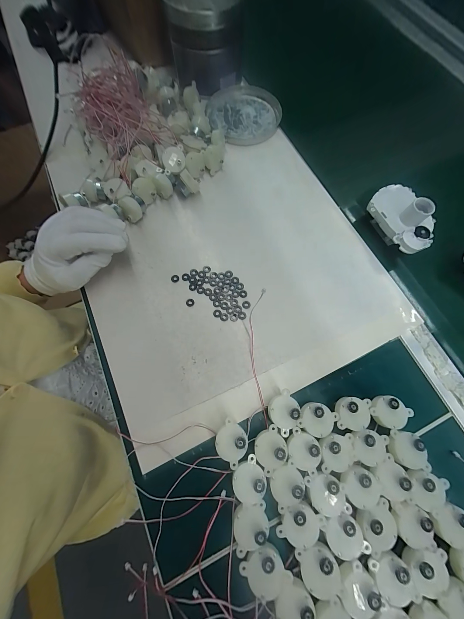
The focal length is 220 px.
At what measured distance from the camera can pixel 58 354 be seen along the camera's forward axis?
24.5 cm

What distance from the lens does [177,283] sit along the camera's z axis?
0.976ft

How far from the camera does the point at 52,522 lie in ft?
0.629

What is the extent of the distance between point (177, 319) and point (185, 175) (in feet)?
0.675

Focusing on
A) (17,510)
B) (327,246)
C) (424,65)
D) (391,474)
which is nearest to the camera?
(17,510)

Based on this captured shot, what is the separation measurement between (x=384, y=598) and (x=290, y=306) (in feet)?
0.897

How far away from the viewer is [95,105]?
312mm

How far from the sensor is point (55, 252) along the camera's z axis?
248 millimetres

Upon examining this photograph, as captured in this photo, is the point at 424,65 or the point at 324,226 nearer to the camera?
the point at 324,226

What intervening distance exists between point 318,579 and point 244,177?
480 millimetres

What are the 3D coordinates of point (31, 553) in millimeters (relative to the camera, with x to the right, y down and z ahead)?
(-156, 189, 172)

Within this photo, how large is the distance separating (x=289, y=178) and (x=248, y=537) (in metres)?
0.442

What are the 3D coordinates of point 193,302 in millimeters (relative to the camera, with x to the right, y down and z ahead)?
(-50, -10, 291)

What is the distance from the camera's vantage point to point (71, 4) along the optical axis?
16.83 inches

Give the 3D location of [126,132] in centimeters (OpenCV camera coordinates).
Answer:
(-15.0, -25.1, 31.4)

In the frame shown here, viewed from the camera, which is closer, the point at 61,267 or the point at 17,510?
the point at 17,510

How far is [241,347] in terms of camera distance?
0.274 metres

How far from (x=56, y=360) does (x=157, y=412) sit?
0.404 feet

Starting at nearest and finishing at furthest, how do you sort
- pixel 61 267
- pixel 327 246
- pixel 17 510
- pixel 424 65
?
pixel 17 510, pixel 61 267, pixel 327 246, pixel 424 65

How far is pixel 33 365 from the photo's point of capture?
8.44 inches

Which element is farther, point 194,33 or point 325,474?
point 194,33

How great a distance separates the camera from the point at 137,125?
0.322 m

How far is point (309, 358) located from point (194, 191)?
0.287 metres
